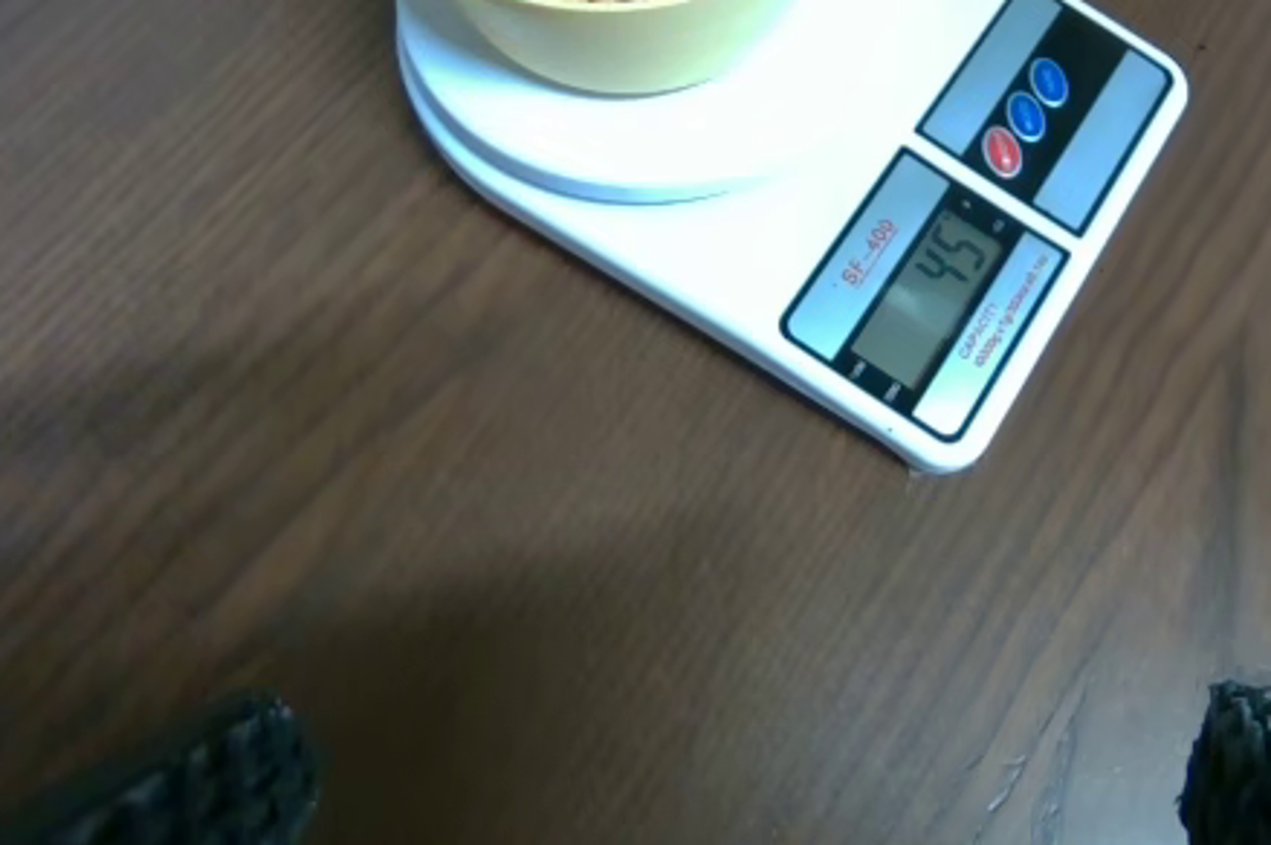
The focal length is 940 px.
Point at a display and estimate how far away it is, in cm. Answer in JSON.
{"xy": [910, 328], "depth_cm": 24.6}
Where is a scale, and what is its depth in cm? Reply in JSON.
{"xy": [858, 201], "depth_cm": 25.5}
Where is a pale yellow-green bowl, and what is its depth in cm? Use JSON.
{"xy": [615, 47], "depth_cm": 21.6}
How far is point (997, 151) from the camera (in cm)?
26.5
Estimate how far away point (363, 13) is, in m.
0.302
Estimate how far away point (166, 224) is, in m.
0.273
